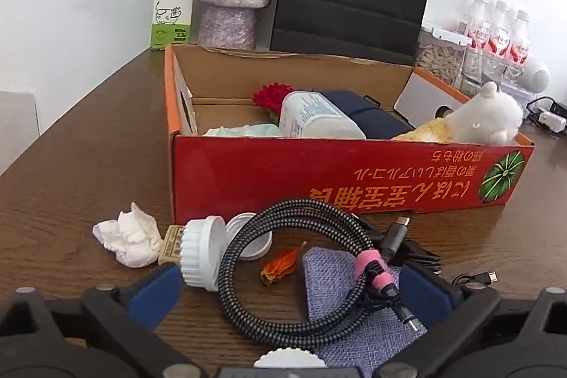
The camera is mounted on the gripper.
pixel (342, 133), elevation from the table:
6.3 cm
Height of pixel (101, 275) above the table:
0.0 cm
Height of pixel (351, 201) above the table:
2.3 cm
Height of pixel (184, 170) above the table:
5.2 cm
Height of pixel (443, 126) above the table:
6.6 cm
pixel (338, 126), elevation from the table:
6.6 cm
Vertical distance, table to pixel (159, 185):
0.0 cm
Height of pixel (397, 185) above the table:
3.5 cm
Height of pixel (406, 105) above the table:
2.1 cm
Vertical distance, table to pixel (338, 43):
5.5 cm
